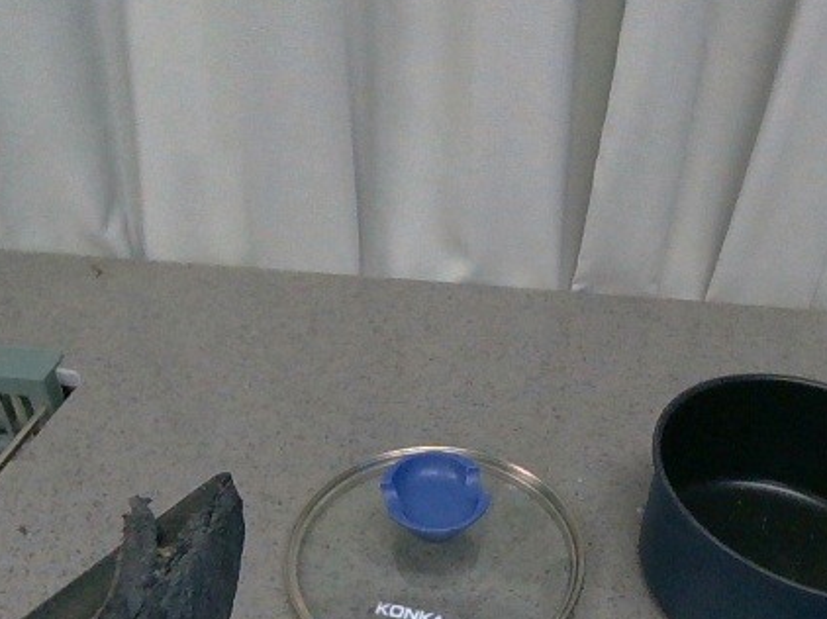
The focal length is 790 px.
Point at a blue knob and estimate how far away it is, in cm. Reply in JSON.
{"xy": [434, 490], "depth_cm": 43.3}
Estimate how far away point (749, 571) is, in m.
0.351
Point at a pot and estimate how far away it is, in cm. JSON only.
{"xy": [780, 475], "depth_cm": 50.6}
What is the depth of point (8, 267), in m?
0.706
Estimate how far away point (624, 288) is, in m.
0.729
